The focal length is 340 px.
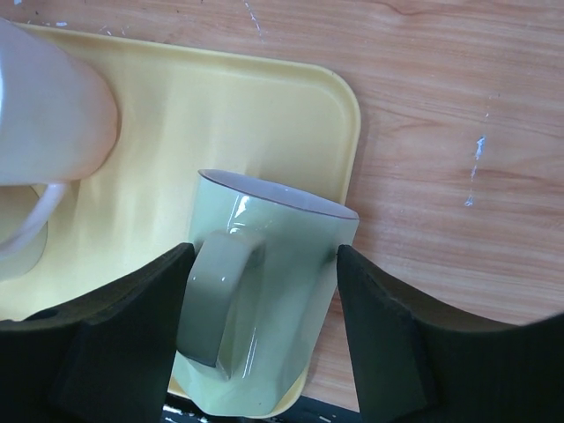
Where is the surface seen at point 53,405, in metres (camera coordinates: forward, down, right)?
(0.061, 0.035, -0.041)

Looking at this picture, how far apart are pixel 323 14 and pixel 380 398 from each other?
20.9cm

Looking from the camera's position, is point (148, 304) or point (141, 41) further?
point (141, 41)

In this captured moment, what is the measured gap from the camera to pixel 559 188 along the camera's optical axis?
0.193 metres

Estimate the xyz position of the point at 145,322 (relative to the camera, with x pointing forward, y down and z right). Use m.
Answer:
(0.095, 0.031, -0.037)

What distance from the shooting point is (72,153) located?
0.197m

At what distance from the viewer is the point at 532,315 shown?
19.8 centimetres

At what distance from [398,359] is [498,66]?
0.637 feet

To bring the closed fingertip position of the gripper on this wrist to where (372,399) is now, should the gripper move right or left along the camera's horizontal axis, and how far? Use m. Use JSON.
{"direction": "right", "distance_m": 0.032}

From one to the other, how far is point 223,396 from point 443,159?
6.86 inches

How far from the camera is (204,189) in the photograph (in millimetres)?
147

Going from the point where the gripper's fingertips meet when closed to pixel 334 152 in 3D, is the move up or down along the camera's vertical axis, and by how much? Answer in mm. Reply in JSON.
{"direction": "up", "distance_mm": 54}

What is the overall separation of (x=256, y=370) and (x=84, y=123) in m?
0.164

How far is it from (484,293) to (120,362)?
0.660ft

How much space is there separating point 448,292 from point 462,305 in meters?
0.011

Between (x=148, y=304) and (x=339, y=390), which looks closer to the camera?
(x=148, y=304)

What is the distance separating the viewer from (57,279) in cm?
24.8

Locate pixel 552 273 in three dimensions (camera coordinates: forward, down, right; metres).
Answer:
(0.195, 0.037, 0.157)

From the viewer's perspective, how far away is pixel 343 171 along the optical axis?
8.19 inches

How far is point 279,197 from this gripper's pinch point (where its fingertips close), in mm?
30

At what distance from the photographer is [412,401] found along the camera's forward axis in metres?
0.070

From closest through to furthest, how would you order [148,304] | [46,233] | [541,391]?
[541,391] < [148,304] < [46,233]

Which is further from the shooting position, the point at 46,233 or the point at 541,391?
the point at 46,233

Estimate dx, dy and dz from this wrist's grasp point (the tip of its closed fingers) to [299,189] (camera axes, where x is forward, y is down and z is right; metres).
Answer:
(0.066, -0.032, 0.019)

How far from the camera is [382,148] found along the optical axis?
0.682ft

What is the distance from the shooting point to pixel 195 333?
107 mm

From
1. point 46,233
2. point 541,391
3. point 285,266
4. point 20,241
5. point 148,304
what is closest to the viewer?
point 541,391
